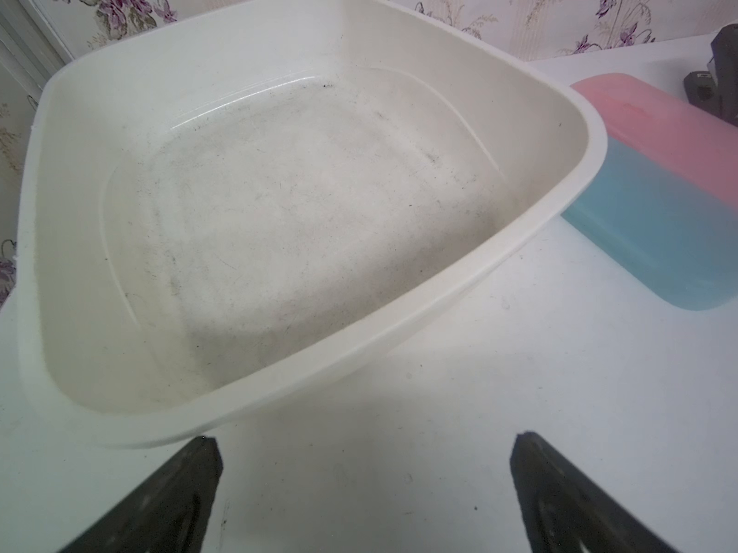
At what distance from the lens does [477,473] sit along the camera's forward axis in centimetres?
14.4

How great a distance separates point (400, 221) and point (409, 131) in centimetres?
11.0

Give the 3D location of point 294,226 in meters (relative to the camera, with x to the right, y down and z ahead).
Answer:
(-0.057, -0.036, 0.238)

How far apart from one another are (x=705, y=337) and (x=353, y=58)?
366 millimetres

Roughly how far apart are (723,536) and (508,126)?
21.3 cm

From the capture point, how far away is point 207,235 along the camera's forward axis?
0.791ft

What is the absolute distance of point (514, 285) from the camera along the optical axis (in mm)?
195

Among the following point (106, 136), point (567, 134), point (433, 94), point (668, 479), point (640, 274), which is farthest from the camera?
point (106, 136)

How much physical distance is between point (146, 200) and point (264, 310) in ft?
0.551

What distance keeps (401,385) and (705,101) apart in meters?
0.355

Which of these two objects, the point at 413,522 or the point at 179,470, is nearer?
the point at 179,470

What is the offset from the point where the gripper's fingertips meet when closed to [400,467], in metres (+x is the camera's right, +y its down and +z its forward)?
(0.015, 0.036, 0.053)

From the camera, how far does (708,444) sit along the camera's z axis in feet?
0.461

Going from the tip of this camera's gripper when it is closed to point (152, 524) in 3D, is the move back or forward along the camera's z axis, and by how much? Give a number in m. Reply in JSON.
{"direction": "back", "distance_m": 0.028}

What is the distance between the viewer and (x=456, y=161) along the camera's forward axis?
0.263m

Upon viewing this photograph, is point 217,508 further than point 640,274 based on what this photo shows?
No

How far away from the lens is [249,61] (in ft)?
1.094

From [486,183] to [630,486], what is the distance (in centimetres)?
19.0

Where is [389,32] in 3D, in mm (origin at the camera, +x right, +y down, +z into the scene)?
(18, -200, 269)

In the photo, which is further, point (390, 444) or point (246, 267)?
point (246, 267)

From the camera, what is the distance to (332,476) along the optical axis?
0.489 ft

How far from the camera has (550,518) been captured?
0.080m

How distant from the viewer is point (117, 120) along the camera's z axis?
0.951 ft

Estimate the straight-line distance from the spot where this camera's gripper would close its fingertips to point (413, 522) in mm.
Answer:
69

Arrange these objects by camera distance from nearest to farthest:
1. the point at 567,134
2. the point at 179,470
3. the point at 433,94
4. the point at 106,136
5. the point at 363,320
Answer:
the point at 179,470 → the point at 363,320 → the point at 567,134 → the point at 433,94 → the point at 106,136

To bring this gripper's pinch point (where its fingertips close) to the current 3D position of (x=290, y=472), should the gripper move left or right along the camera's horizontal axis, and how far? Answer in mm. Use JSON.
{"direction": "left", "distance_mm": 38}

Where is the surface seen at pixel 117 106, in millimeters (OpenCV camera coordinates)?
(-235, -149, 287)
